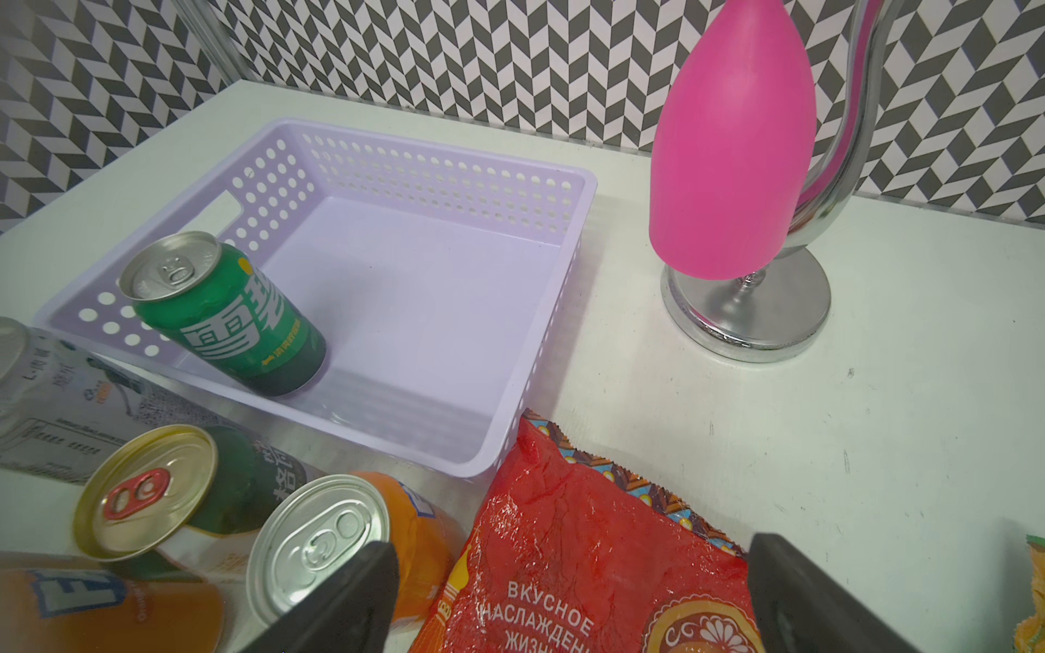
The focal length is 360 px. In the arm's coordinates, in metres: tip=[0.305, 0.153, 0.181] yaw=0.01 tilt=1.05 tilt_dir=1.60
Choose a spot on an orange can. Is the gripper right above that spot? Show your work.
Orange can: pixel (346, 511)
Going straight down, the gripper lands at: (557, 577)
Gap right in the picture ≈ -0.088 m
Gap up in the picture ≈ 0.017 m
Picture right, in the arm's axes = (cos(yaw), sin(yaw)) = (cos(0.01), sin(0.01)) = (1.000, 0.010)
Picture up, in the arm's axes = (-sin(yaw), cos(yaw)) = (-0.010, 1.000)
Move = gap right * picture right + gap up * picture up = -0.088 * (1.000, 0.010) + 0.017 * (-0.010, 1.000) = (-0.088, 0.016) m
Target = tip + move = (0.305, 0.153) + (-0.088, 0.016) = (0.217, 0.169) m
Length of the move = sqrt((-0.088)^2 + 0.016^2) = 0.089 m
Lined up (within 0.02 m)? 0.089 >= 0.02, so no
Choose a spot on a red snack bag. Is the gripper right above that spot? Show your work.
Red snack bag: pixel (593, 565)
Going straight down, the gripper lands at: (557, 577)
Gap right in the picture ≈ 0.020 m
Gap up in the picture ≈ 0.006 m
Picture right, in the arm's axes = (cos(yaw), sin(yaw)) = (cos(0.01), sin(0.01)) = (1.000, 0.010)
Picture up, in the arm's axes = (-sin(yaw), cos(yaw)) = (-0.010, 1.000)
Move = gap right * picture right + gap up * picture up = 0.020 * (1.000, 0.010) + 0.006 * (-0.010, 1.000) = (0.020, 0.006) m
Target = tip + move = (0.305, 0.153) + (0.020, 0.006) = (0.325, 0.159) m
Length of the move = sqrt(0.020^2 + 0.006^2) = 0.021 m
Lined up (within 0.02 m)? 0.021 >= 0.02, so no
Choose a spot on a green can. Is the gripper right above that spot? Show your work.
Green can: pixel (197, 291)
Going straight down, the gripper lands at: (557, 577)
Gap right in the picture ≈ -0.216 m
Gap up in the picture ≈ 0.131 m
Picture right, in the arm's axes = (cos(yaw), sin(yaw)) = (cos(0.01), sin(0.01)) = (1.000, 0.010)
Picture up, in the arm's axes = (-sin(yaw), cos(yaw)) = (-0.010, 1.000)
Move = gap right * picture right + gap up * picture up = -0.216 * (1.000, 0.010) + 0.131 * (-0.010, 1.000) = (-0.217, 0.129) m
Target = tip + move = (0.305, 0.153) + (-0.217, 0.129) = (0.088, 0.282) m
Length of the move = sqrt((-0.217)^2 + 0.129^2) = 0.252 m
Lined up (within 0.02 m)? 0.252 >= 0.02, so no
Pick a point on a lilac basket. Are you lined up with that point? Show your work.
Lilac basket: pixel (415, 241)
Going straight down, the gripper lands at: (557, 577)
Gap right in the picture ≈ -0.144 m
Gap up in the picture ≈ 0.276 m
Picture right, in the arm's axes = (cos(yaw), sin(yaw)) = (cos(0.01), sin(0.01)) = (1.000, 0.010)
Picture up, in the arm's axes = (-sin(yaw), cos(yaw)) = (-0.010, 1.000)
Move = gap right * picture right + gap up * picture up = -0.144 * (1.000, 0.010) + 0.276 * (-0.010, 1.000) = (-0.147, 0.275) m
Target = tip + move = (0.305, 0.153) + (-0.147, 0.275) = (0.158, 0.428) m
Length of the move = sqrt((-0.147)^2 + 0.275^2) = 0.312 m
Lined up (within 0.02 m)? 0.312 >= 0.02, so no
